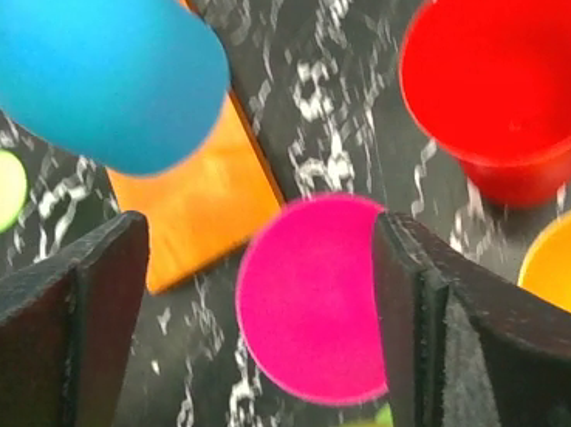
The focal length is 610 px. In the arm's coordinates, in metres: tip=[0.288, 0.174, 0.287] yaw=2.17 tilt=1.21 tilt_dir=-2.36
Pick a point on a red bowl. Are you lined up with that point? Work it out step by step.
Red bowl: pixel (512, 54)
Where the gripper would land, going straight down: (449, 290)
Offset right in the picture ≈ 0.058 m
Offset up in the picture ≈ 0.106 m
Picture right, in the arm's axes = (cos(yaw), sin(yaw)) = (cos(2.17), sin(2.17)) = (-0.564, 0.826)
Picture up, in the arm's axes = (-sin(yaw), cos(yaw)) = (-0.826, -0.564)
Move = offset right × picture right + offset up × picture up = 0.058 × (-0.564, 0.826) + 0.106 × (-0.826, -0.564) = (-0.120, -0.012) m
Target = tip + move = (0.288, 0.174) + (-0.120, -0.012) = (0.168, 0.162) m
Distance to move = √((-0.120)² + (-0.012)²) = 0.121 m
Lined up (within 0.02 m)? 0.121 ≥ 0.02, so no
